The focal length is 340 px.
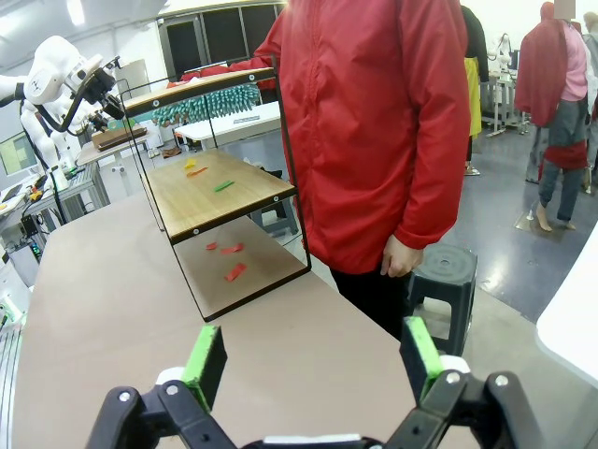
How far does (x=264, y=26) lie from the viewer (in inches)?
276.63

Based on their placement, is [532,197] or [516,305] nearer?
[516,305]

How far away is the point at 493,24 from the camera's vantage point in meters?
3.63

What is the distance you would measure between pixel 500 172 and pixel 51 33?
6404mm

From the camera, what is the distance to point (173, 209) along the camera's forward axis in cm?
51.7

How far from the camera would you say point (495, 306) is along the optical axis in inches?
54.73

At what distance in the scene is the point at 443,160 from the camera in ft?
1.64

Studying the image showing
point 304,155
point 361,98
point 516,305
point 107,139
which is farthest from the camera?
point 107,139

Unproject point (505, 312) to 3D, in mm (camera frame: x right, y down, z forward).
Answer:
(964, 374, 1344)

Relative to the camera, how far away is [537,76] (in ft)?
4.70

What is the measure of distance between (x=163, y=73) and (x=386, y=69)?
21.457ft

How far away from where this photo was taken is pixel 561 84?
1.35 meters

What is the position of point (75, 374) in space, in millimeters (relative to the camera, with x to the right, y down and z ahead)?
(-369, 233, 431)

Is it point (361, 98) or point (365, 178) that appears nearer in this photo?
point (361, 98)

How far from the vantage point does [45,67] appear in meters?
0.58

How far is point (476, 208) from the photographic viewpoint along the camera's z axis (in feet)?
7.18

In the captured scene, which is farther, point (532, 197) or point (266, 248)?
point (532, 197)

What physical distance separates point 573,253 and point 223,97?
2.12 metres

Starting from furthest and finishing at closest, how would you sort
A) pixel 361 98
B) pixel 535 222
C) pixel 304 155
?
pixel 535 222
pixel 304 155
pixel 361 98

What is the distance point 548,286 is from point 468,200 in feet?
3.38

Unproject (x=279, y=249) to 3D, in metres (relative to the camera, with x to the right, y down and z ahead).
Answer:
(-0.039, 0.032, 0.668)

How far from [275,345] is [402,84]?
0.45 meters

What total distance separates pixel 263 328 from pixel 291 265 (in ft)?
0.52
